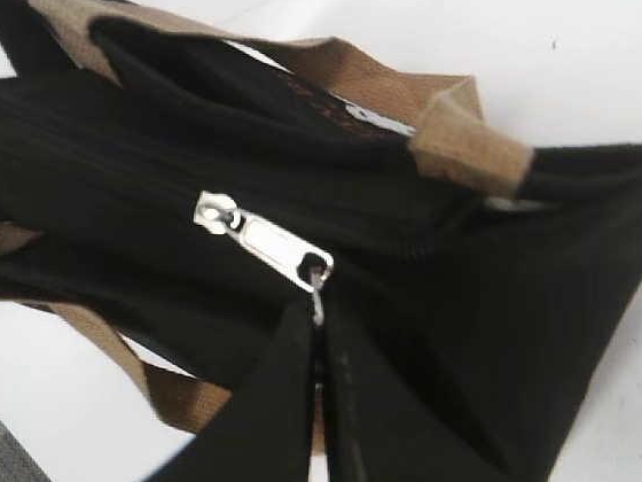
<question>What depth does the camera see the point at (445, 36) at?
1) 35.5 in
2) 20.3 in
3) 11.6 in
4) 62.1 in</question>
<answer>3</answer>
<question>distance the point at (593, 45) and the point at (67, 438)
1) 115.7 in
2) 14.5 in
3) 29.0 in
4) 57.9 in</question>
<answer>2</answer>
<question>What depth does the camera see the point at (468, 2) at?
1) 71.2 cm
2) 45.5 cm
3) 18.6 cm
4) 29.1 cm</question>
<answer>4</answer>
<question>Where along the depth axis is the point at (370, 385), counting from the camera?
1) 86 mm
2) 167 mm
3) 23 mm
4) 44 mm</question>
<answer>1</answer>
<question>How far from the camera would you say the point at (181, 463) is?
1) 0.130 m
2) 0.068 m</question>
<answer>2</answer>
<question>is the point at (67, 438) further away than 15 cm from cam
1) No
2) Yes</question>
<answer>2</answer>
